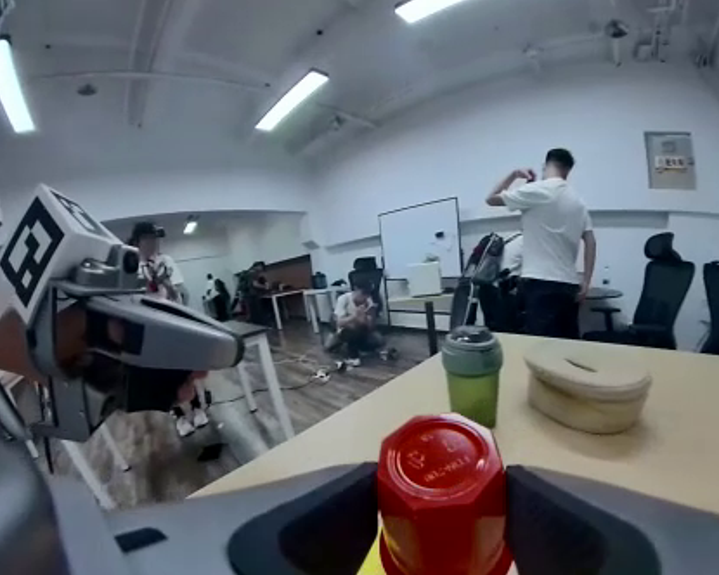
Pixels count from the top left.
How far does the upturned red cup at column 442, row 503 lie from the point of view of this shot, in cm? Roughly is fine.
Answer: The camera is 6 cm from the upturned red cup at column 442, row 503.
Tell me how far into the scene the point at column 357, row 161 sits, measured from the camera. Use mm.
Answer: That's 4057 mm.
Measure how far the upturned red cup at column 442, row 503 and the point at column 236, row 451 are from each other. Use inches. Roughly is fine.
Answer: That's roughly 78 in.
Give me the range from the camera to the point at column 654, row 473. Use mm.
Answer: Estimated at 121 mm.
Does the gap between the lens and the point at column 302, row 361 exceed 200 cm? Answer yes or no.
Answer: Yes
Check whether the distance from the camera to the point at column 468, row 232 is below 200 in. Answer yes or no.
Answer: Yes
